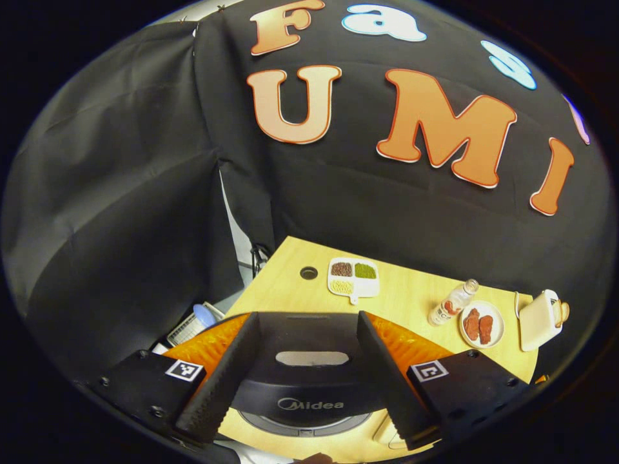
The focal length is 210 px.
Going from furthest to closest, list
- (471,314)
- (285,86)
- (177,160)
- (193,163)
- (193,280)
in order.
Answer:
(193,280) > (193,163) > (177,160) > (285,86) > (471,314)

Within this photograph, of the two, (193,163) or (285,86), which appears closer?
(285,86)

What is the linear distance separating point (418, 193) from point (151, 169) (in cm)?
88.8

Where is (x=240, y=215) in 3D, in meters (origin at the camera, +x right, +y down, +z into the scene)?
(-0.384, -0.104, 1.095)

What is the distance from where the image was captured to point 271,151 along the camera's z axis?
2.451 ft

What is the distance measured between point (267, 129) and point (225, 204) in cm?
52.6

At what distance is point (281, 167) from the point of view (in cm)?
76.6

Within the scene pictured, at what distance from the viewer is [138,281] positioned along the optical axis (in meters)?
0.566

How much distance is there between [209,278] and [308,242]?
68.4 centimetres

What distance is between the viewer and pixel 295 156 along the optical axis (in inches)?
27.45

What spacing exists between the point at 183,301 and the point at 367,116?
119.5 centimetres

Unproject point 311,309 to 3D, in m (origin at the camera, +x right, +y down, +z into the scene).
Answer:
(0.005, 0.244, 0.534)

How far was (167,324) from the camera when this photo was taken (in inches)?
31.19

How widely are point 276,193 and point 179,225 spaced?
458 millimetres

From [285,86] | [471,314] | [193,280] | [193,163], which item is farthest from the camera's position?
[193,280]

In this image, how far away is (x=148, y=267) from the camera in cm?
61.3

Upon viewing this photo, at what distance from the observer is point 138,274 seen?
564 millimetres

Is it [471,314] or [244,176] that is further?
[244,176]

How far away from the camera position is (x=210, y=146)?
779 millimetres

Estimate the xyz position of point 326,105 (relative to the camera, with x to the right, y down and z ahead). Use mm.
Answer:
(54, -436, 516)

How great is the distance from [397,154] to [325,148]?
0.755 feet

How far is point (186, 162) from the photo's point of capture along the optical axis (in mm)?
681

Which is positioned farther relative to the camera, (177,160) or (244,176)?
(244,176)
